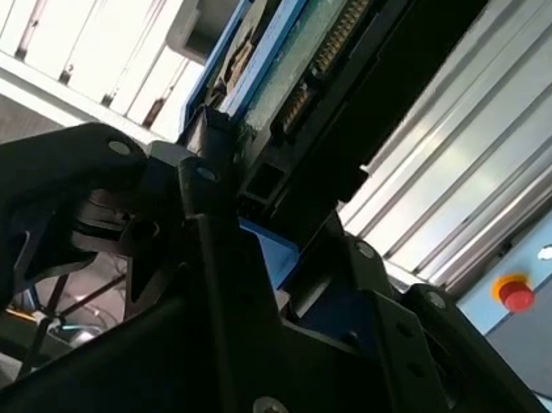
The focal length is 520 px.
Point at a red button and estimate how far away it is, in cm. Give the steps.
Pixel: (515, 294)
Opposite edges: (505, 284), (529, 308)
Apparent span = √((529 - 505)² + (308 - 284)²) = 34 px
Real span ≈ 3.2 cm
Distance from the camera = focal length · real span / apparent span = 520 · 3.2 / 34 = 48.9 cm
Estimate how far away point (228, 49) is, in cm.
20.6
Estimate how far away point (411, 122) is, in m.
0.461
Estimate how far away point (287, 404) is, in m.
0.068
